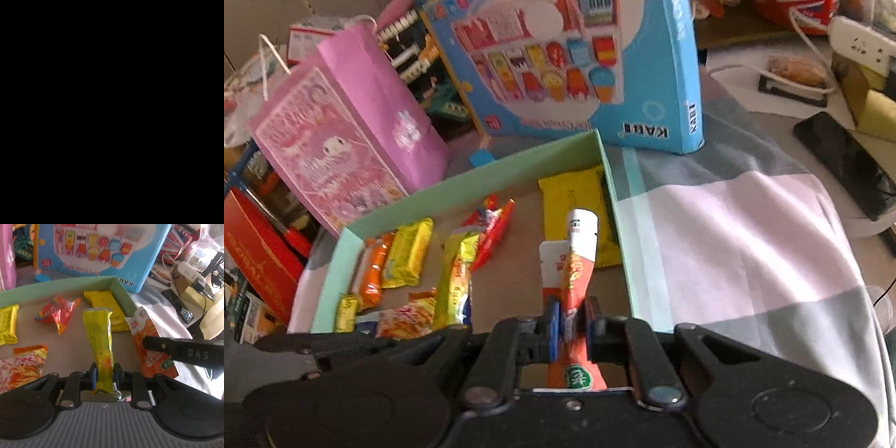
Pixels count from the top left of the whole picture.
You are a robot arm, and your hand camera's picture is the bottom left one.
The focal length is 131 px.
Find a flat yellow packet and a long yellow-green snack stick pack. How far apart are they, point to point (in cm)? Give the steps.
Flat yellow packet: pixel (103, 300), depth ≈ 28.0 cm
Long yellow-green snack stick pack: pixel (101, 342), depth ≈ 14.0 cm
Difference in the image plane ≈ 8.3 cm
Depth difference = 28.0 - 14.0 = 14.0 cm
Distance = sqrt(difference in the image plane^2 + depth difference^2) = sqrt(8.3^2 + 14.0^2) = 16.3 cm
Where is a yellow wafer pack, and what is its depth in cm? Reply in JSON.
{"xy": [4, 325], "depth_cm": 19.4}
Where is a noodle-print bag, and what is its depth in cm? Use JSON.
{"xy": [30, 364], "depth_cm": 15.3}
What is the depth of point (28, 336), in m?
0.219
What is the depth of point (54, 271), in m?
0.344
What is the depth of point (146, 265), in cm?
28.9
